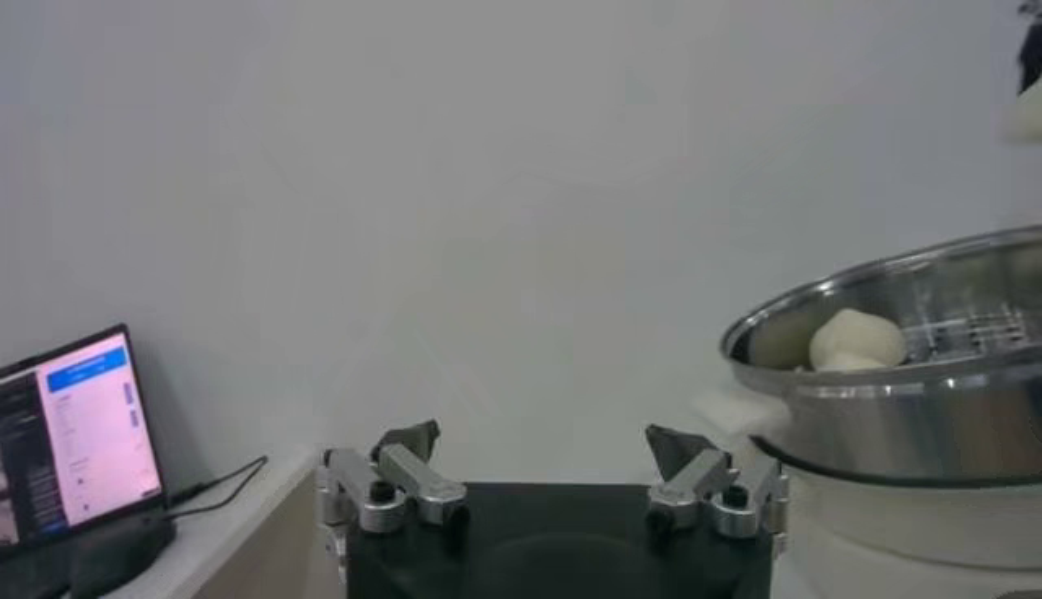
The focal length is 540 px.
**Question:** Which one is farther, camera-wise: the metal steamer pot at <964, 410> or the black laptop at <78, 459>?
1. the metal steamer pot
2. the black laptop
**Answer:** 2

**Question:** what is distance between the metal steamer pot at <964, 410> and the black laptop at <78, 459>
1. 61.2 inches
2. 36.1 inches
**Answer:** 2

